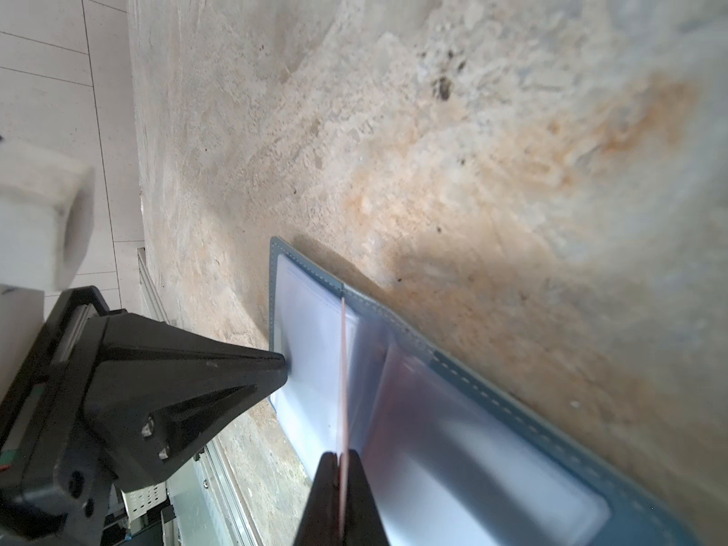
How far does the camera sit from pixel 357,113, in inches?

4.5

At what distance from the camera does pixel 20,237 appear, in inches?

2.7

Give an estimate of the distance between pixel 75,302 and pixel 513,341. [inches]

7.4

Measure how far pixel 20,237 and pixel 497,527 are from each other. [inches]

5.6

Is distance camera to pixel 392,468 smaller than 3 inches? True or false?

False

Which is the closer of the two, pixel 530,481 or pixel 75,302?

pixel 530,481

